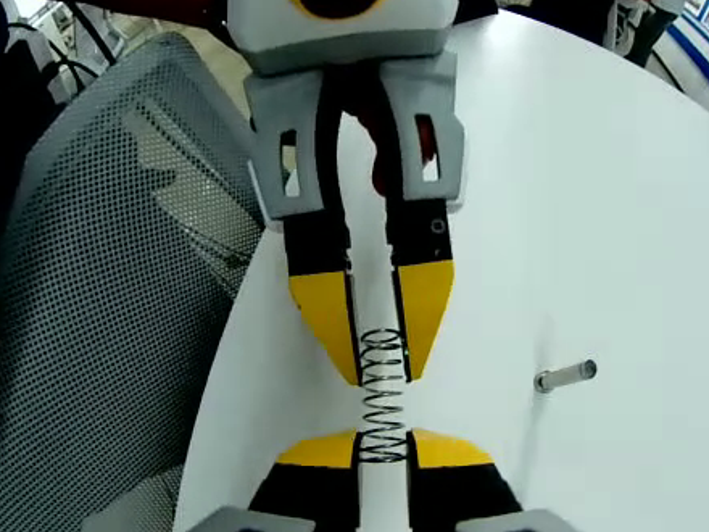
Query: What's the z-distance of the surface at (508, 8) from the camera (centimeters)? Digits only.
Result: 124.4
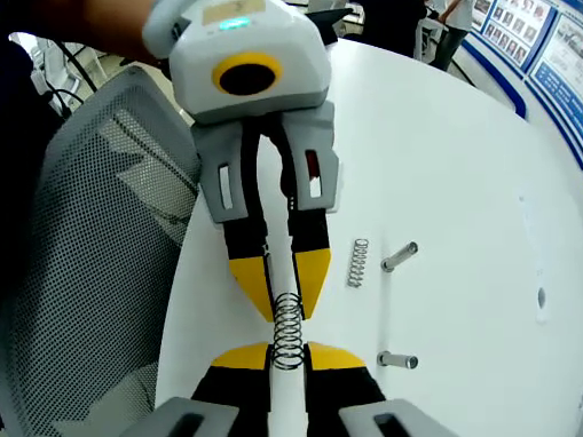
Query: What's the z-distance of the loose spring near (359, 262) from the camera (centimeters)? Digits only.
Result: 25.2
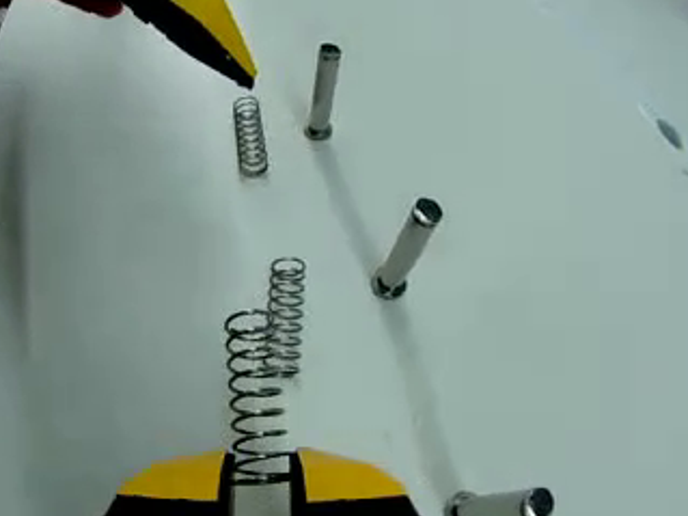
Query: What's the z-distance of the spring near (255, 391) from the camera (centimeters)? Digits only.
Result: 17.4
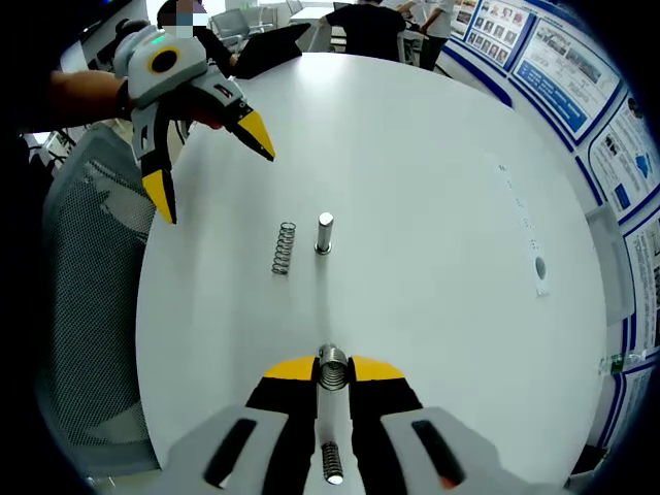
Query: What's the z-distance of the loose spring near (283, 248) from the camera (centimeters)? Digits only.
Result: 21.4
